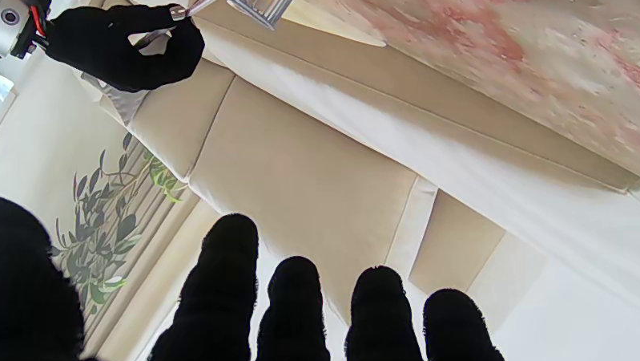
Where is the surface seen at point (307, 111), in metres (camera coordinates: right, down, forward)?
(-0.021, -0.112, 0.713)

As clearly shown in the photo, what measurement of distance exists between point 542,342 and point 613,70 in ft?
1.033

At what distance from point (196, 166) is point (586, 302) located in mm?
599

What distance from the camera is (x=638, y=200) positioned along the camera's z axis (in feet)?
1.681

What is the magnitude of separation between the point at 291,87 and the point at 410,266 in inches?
13.48

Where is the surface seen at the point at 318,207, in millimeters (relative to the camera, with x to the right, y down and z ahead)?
(-4, 39, 658)

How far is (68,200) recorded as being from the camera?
92.9cm

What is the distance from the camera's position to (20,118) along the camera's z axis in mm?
1075

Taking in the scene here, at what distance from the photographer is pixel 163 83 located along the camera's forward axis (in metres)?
0.437

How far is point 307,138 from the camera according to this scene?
70.0cm

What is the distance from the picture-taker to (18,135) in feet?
3.481

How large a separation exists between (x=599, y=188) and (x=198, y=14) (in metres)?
0.748

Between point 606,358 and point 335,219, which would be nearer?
point 606,358

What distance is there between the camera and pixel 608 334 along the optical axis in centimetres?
49.0

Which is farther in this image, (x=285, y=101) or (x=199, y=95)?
(x=199, y=95)

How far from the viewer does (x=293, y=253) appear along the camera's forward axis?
2.137ft

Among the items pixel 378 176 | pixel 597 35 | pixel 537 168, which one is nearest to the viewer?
pixel 597 35

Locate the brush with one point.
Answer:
[197, 4]
